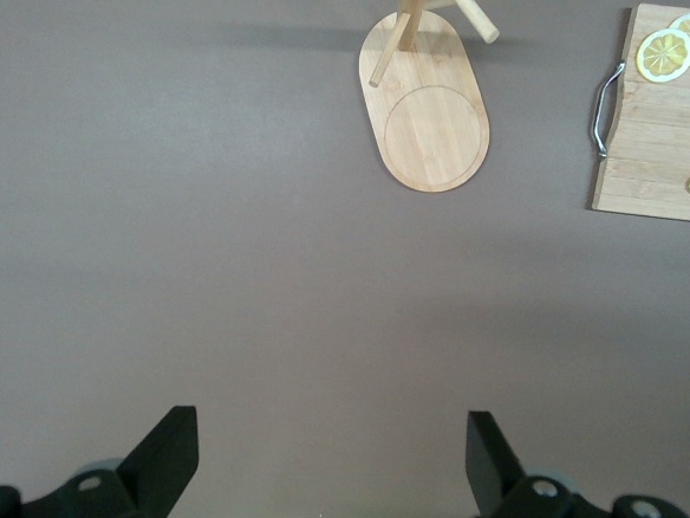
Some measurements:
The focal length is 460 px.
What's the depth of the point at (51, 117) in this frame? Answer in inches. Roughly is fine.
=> 24
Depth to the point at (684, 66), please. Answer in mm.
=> 517
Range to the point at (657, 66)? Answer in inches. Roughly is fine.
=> 20
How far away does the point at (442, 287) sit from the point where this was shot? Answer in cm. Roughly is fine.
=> 60
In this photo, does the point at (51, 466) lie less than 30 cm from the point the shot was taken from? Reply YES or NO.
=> NO
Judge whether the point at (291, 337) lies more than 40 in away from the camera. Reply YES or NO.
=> NO
